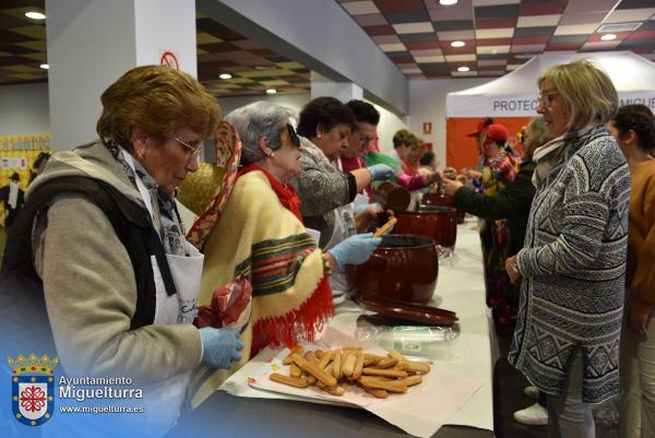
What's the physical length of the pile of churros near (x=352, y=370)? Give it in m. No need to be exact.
0.4
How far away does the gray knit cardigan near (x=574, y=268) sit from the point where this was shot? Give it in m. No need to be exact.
2.5
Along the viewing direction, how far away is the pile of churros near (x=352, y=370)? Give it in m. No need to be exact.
1.9
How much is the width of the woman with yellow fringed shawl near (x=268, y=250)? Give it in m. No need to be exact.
0.5
